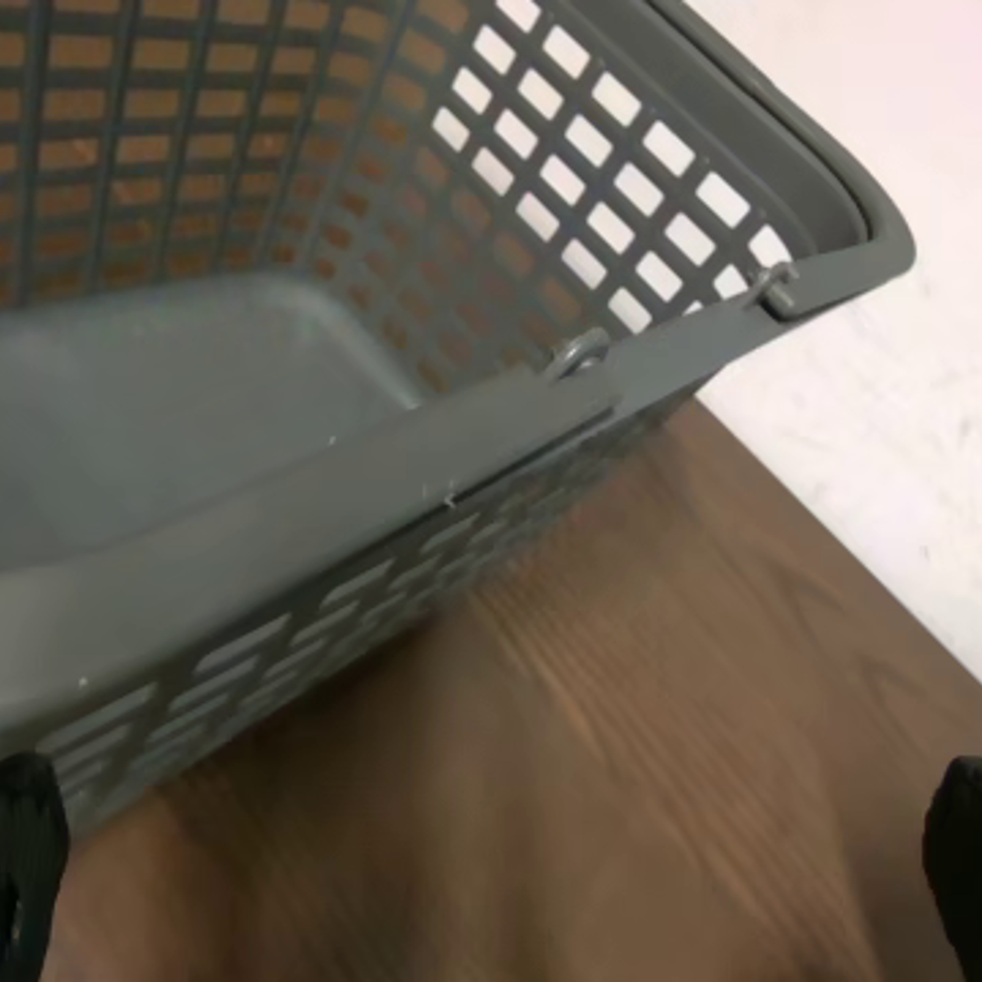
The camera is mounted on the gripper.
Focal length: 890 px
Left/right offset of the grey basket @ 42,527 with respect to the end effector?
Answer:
Best guess: 19.2 cm to the left.
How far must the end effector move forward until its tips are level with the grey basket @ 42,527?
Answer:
Around 25.5 cm forward.
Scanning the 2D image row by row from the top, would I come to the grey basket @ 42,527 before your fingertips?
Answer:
Yes.
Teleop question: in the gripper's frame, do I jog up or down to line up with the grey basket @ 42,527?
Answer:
It's down.
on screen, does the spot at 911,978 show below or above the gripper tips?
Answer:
The spot at 911,978 appears below the gripper tips in the picture.
